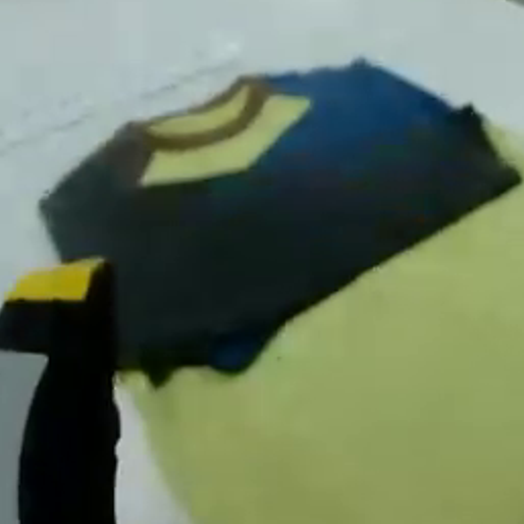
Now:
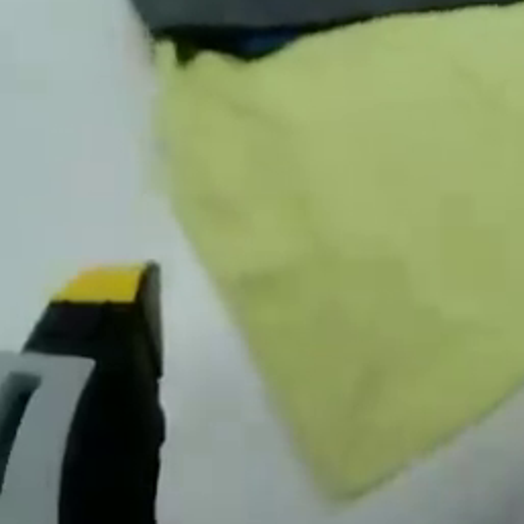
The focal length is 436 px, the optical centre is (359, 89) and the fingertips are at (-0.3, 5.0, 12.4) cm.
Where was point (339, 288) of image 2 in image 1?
out of view
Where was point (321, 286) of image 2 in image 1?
out of view
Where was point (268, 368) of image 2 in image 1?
out of view
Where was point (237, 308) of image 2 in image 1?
out of view
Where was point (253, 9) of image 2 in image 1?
[221, 299]
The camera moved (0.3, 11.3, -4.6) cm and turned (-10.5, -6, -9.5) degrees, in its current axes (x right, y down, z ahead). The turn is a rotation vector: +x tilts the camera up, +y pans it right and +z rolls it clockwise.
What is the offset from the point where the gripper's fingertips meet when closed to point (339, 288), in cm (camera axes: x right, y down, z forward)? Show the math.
Match in image 1: out of view, so can't triangulate
Estimated depth: about 15.9 cm
Right of the camera: about -0.8 cm
Down from the camera: about 7.8 cm
From the fingertips = (right, down, depth) - fingertips = (-0.8, 7.8, 15.9) - (-0.3, 5.0, 12.4) = (-0.5, 2.8, 3.5) cm
If I closed now, would that point be between the fingertips? no
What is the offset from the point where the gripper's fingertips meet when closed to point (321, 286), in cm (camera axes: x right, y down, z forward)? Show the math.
Match in image 1: out of view, so can't triangulate
Estimated depth: about 15.9 cm
Right of the camera: about -1.5 cm
Down from the camera: about 7.8 cm
From the fingertips = (right, down, depth) - fingertips = (-1.5, 7.8, 15.9) - (-0.3, 5.0, 12.4) = (-1.2, 2.8, 3.5) cm
If I closed now, would that point be between the fingertips? no
